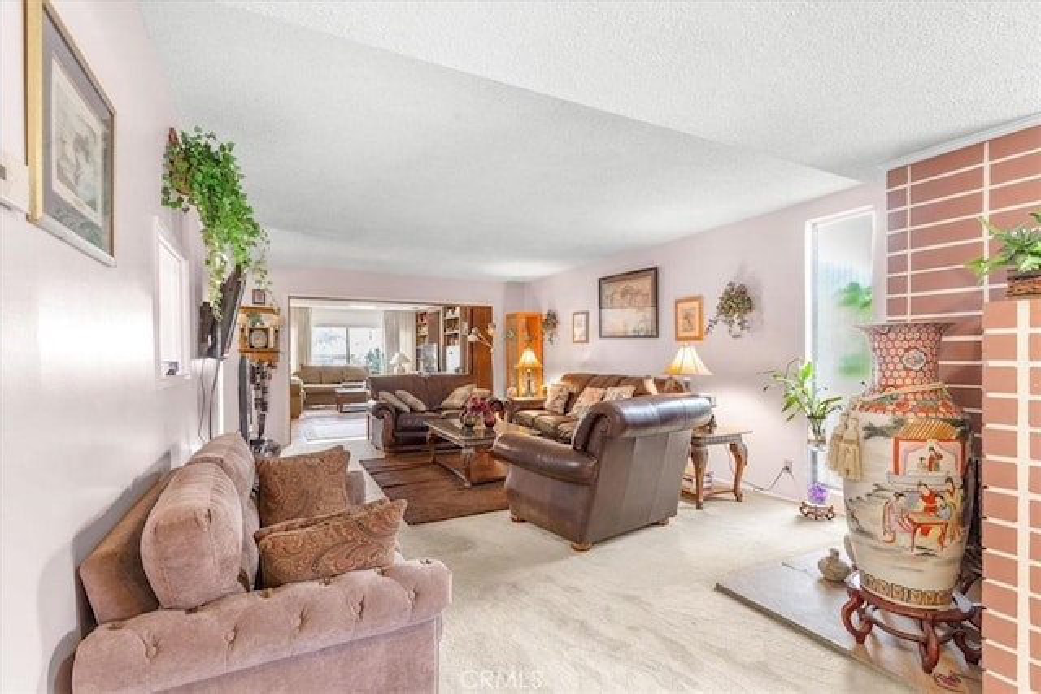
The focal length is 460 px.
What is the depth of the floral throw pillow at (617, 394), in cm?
491.8
